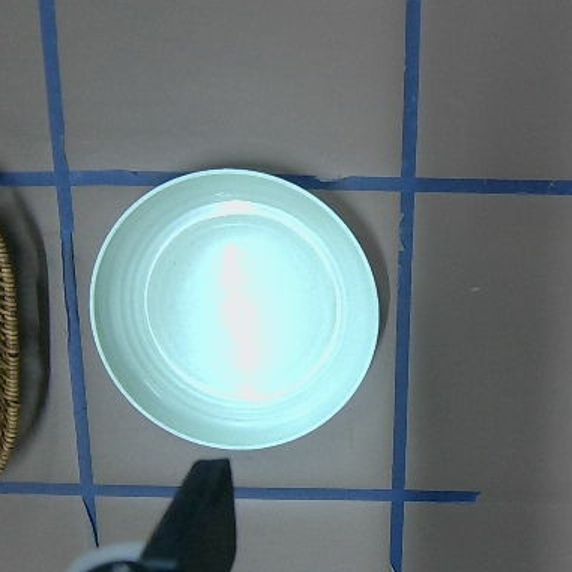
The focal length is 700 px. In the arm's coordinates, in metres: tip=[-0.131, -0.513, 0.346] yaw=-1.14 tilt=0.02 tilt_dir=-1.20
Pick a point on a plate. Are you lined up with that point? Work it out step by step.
Plate: at (234, 311)
Going straight down, the gripper lands at: (410, 259)
Gap right in the image ≈ -0.125 m
Gap up in the image ≈ -0.035 m
Image right, in the arm's axes = (cos(yaw), sin(yaw)) = (cos(-1.14), sin(-1.14)) = (0.418, -0.909)
Image up, in the arm's axes = (-sin(yaw), cos(yaw)) = (0.909, 0.418)
Move = gap right * image right + gap up * image up = -0.125 * (0.418, -0.909) + (-0.035) * (0.909, 0.418) = (-0.084, 0.099) m
Goal = tip + move = (-0.131, -0.513) + (-0.084, 0.099) = (-0.215, -0.414) m
Length of the move = sqrt((-0.084)^2 + 0.099^2) = 0.130 m
Lined up (within 0.02 m)? 0.130 >= 0.02, so no
